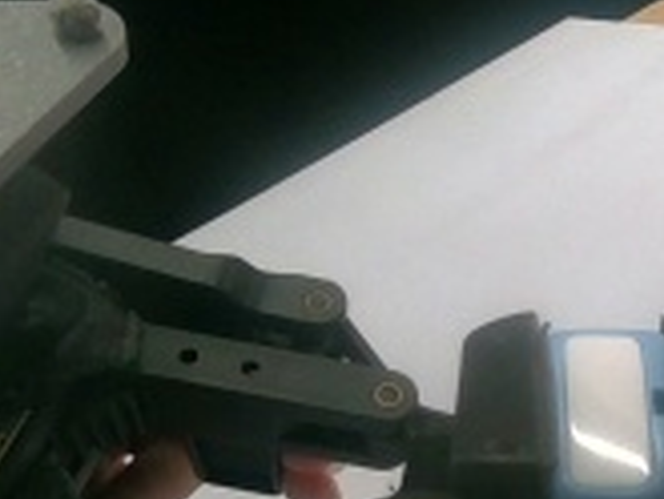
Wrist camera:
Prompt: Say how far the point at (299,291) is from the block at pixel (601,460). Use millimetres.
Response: about 87 millimetres

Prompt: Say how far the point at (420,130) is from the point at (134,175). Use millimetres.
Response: about 175 millimetres

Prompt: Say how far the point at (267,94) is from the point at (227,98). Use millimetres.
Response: about 28 millimetres

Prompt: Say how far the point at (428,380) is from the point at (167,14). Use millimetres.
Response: about 360 millimetres

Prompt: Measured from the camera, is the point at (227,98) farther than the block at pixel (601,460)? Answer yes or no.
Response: yes

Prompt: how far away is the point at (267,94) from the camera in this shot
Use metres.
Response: about 0.614 metres

